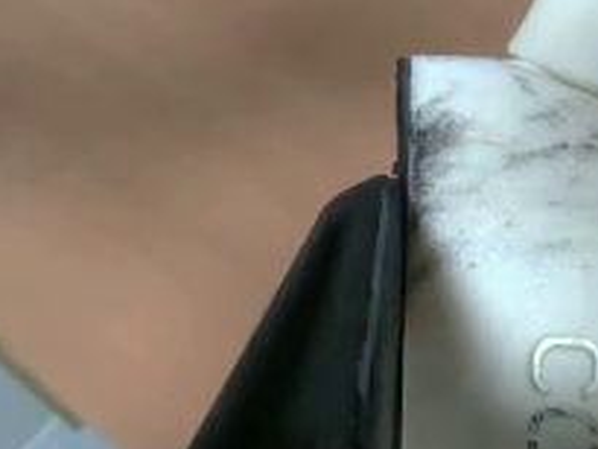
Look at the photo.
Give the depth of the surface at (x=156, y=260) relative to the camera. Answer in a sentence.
The surface at (x=156, y=260) lies at roughly 57.9 cm from the camera.
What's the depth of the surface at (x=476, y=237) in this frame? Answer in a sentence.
The camera sees the surface at (x=476, y=237) at a depth of 12.8 cm.
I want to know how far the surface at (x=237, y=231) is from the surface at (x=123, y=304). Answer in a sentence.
The Euclidean distance from the surface at (x=237, y=231) to the surface at (x=123, y=304) measures 7.4 cm.
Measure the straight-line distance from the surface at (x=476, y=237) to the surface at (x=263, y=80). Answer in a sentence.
Measured point to point, the surface at (x=476, y=237) and the surface at (x=263, y=80) are 53.4 cm apart.
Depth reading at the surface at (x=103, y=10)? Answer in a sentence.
Looking through the camera, the surface at (x=103, y=10) is about 75.2 cm away.
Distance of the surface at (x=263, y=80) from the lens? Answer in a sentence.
The depth at the surface at (x=263, y=80) is 65.1 cm.
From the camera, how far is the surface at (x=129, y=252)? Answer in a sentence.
The z-distance from the camera to the surface at (x=129, y=252) is 58.9 cm.
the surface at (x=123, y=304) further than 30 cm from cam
yes
